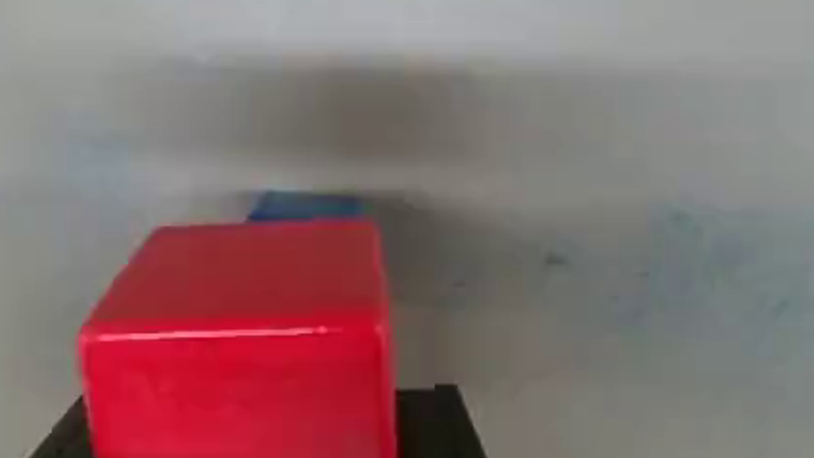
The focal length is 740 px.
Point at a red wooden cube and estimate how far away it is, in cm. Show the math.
Pixel: (240, 384)
Opposite edges: (87, 417), (396, 389)
Size in the image = sqrt((396 - 87)**2 + (417 - 389)**2) = 310 px
True size ~ 4.7 cm
Distance = focal length * true size / size in the image = 740 * 4.7 / 310 = 11.2 cm
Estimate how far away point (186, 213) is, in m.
0.245
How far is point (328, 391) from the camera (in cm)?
11.0
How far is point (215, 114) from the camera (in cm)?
23.8
